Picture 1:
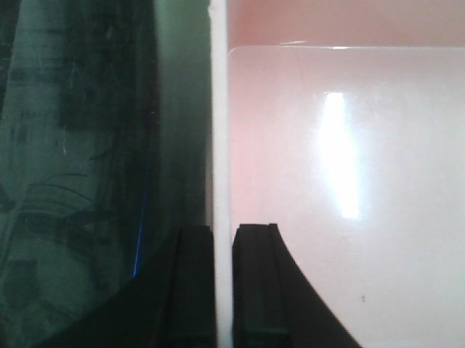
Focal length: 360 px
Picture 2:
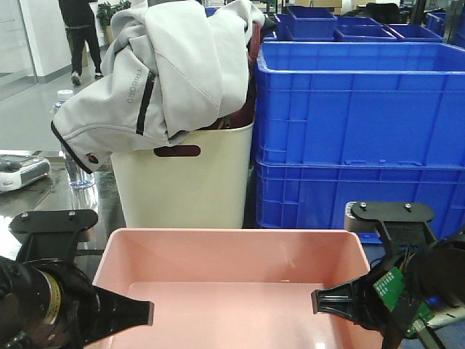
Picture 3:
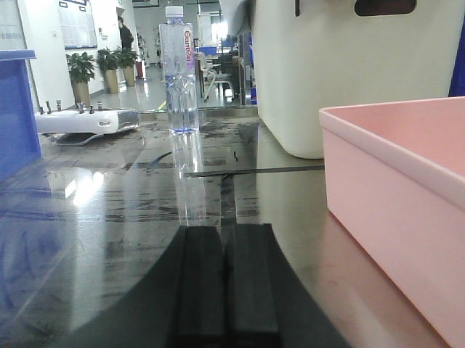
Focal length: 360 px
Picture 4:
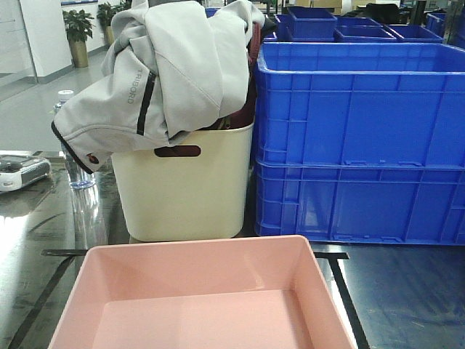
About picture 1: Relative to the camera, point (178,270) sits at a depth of three inches.
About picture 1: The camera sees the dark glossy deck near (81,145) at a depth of nine inches.
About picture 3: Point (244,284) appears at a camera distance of three inches.
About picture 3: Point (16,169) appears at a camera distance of twenty inches.
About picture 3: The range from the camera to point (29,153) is twenty-one inches.
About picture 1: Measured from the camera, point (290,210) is eight inches away.
